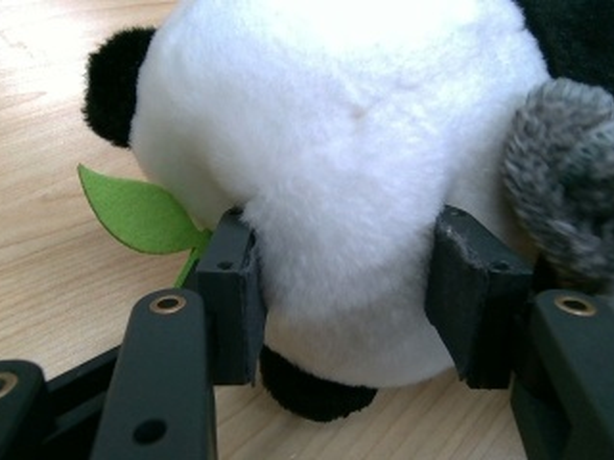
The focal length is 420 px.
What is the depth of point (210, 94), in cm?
10.4
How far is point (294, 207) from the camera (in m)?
0.09
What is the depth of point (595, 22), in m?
0.11
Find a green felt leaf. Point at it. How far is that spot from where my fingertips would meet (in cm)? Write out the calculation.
Where the fingertips would meet: at (338, 237), depth ~ 11.2 cm
Green felt leaf: at (137, 213), depth ~ 12.2 cm
Forward = object depth - fingertip depth = 12.2 - 11.2 = 1.0 cm
Right of the fingertips ~ -5.8 cm
Down from the fingertips ~ -0.7 cm
Distance = sqrt(forward**2 + right**2 + down**2) = sqrt(1.0**2 + (-5.8)**2 + (-0.7)**2) = 5.9 cm
